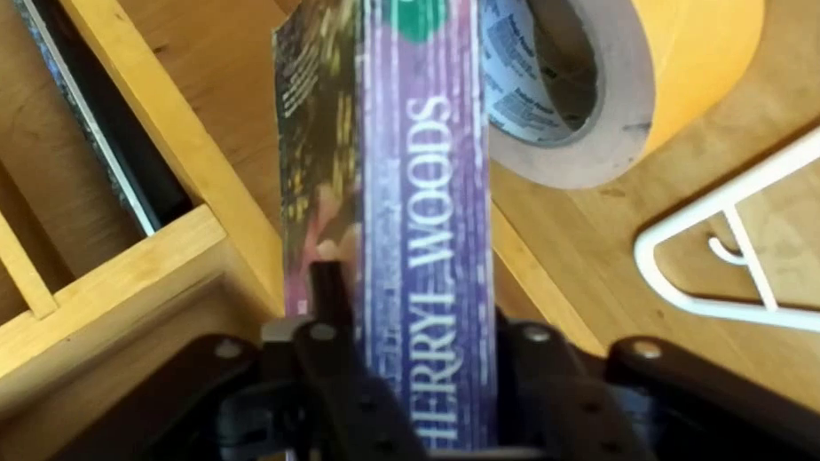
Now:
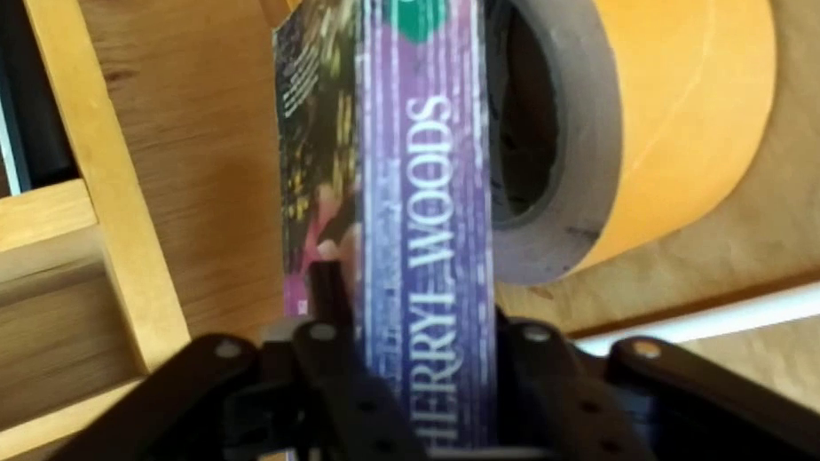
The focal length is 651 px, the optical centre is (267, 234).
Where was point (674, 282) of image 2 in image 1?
[727, 147]
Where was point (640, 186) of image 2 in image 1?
[671, 76]
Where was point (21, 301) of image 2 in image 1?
[161, 327]
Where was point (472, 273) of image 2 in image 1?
moved
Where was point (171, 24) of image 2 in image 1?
[216, 57]
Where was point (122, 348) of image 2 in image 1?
hidden
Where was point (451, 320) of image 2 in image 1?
moved
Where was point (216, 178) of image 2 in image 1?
hidden
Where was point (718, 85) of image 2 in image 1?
out of view
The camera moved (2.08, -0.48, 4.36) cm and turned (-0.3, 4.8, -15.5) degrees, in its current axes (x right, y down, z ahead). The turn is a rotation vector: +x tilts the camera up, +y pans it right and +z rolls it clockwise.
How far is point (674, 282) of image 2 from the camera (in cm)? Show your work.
Match in image 1: (727, 147)
Lens distortion: small
With the camera's turn undone = (727, 147) rotated by (0.3, -4.8, 15.5) degrees = (657, 261)
Shift in y = 261 - 282 = -21 px
Pixels from centre = 261 - 234 = 27 px
Depth = (focal length * move down - pixels from centre * move ahead) / shift = (651 * (-0.48) - 27 * 4.36) / (-21) = (-312.48 - 117.72) / (-21) = -430.2 / (-21) = 20.5 cm
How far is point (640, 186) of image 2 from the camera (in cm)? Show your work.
Match in image 1: (671, 76)
Lens distortion: small
With the camera's turn undone = (671, 76) rotated by (0.3, -4.8, 15.5) degrees = (626, 181)
Shift in x = 626 - 640 = -14 px
Pixels from centre = 626 - 267 = 359 px
Depth = (focal length * move right - pixels from centre * move ahead) / shift = (651 * 2.08 - 359 * 4.36) / (-14) = (1354.08 - 1565.24) / (-14) = -211.16 / (-14) = 15.1 cm
